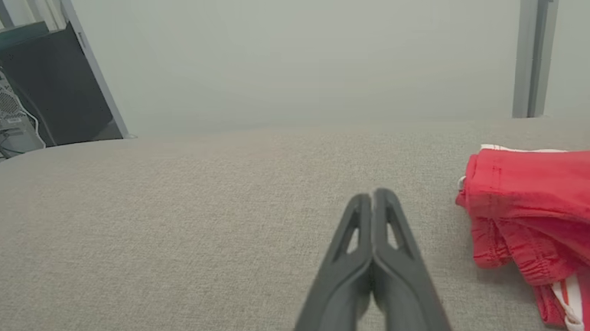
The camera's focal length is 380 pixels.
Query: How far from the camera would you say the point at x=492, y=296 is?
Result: ~231 millimeters.
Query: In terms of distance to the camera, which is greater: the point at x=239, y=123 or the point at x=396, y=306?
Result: The point at x=239, y=123.
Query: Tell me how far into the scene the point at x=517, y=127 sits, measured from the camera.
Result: ~439 millimeters.
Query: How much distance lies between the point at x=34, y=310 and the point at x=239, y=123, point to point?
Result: ~683 millimeters.
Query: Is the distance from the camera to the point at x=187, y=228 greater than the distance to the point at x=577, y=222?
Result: Yes.
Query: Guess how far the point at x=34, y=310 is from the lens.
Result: ~332 millimeters.
